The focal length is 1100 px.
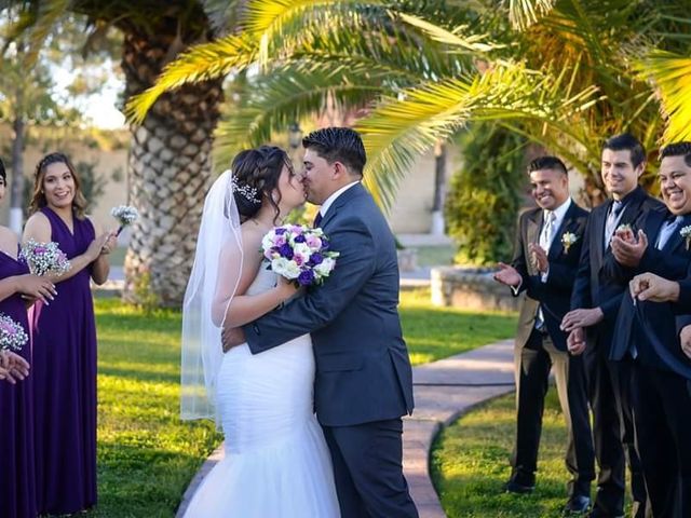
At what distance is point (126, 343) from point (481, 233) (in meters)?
8.27

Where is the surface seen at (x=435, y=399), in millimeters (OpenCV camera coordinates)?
(860, 1345, 10539)

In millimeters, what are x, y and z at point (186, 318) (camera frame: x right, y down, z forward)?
(-804, 302, 5574)

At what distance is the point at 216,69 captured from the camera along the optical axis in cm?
1038

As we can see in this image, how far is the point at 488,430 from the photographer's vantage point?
374 inches

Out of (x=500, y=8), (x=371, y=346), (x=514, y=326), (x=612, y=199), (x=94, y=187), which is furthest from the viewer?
(x=94, y=187)

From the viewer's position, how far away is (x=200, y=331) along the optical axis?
552 cm

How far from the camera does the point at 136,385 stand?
11125 mm

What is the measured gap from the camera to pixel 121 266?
1126 inches

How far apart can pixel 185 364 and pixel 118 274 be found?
1998 cm

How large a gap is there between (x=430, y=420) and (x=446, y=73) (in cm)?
312

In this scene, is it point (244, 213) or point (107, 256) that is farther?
point (107, 256)

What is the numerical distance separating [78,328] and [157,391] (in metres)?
4.05

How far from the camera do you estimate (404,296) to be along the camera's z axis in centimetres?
2092

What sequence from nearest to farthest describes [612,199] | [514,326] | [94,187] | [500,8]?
1. [612,199]
2. [500,8]
3. [514,326]
4. [94,187]

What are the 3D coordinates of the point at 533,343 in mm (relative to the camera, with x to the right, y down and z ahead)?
(1242, 559, 7281)

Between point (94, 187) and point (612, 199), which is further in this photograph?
point (94, 187)

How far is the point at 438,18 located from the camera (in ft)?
31.1

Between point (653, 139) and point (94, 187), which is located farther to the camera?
point (94, 187)

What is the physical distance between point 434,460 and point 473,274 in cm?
1089

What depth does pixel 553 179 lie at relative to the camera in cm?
711

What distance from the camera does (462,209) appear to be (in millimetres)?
20031

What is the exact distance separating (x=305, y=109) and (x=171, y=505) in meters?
5.67
